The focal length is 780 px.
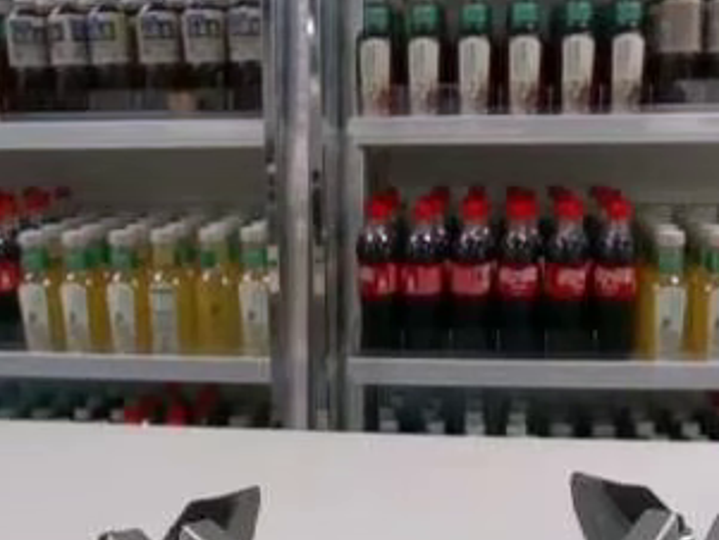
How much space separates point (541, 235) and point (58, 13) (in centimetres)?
81.3

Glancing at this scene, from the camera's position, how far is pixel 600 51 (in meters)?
1.150

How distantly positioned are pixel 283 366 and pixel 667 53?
28.03 inches

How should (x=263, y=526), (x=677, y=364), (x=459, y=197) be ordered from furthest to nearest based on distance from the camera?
(x=459, y=197)
(x=677, y=364)
(x=263, y=526)

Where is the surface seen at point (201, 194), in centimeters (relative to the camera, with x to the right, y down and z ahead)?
(-30.0, -14.1, 152.9)

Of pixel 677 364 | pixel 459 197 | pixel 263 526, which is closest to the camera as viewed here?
pixel 263 526

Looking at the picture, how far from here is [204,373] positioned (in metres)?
1.221

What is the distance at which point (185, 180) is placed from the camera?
1526 mm

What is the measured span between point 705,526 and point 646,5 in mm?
887

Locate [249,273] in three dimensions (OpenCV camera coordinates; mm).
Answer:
(-168, 7, 1224)

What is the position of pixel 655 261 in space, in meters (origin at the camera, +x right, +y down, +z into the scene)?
(0.434, -0.012, 1.124)

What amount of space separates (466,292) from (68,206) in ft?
2.593

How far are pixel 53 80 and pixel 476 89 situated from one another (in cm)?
66.2

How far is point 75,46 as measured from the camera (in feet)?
4.111

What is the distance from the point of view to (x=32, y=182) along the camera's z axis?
157.5cm

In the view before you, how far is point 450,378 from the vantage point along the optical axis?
1160 millimetres

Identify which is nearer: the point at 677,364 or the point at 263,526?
the point at 263,526

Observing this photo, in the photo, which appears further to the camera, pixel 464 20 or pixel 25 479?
pixel 464 20

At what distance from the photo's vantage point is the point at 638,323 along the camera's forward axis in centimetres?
114.8

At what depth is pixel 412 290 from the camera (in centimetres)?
118.2

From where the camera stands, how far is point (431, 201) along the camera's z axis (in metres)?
1.204

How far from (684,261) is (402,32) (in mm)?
546

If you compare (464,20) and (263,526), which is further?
(464,20)
